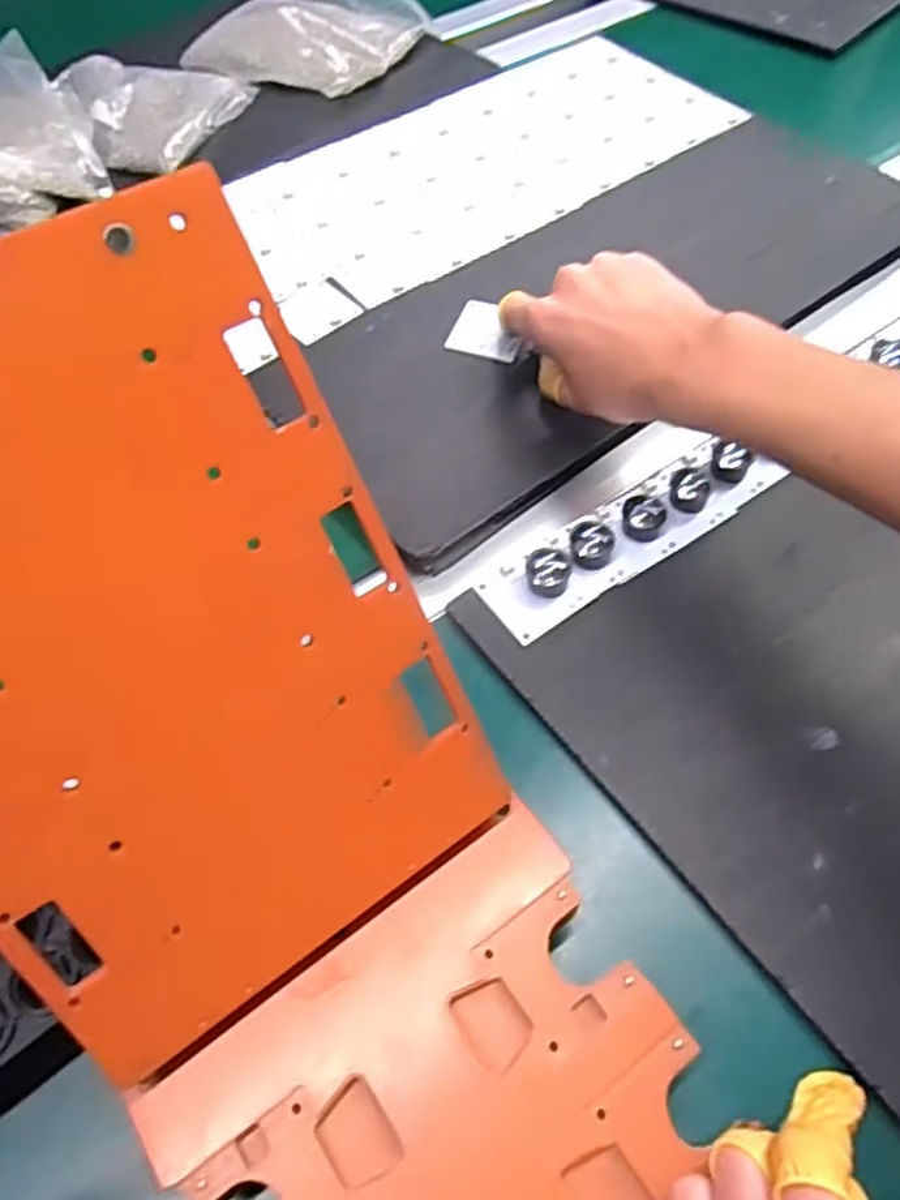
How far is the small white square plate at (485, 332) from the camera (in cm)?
50.0
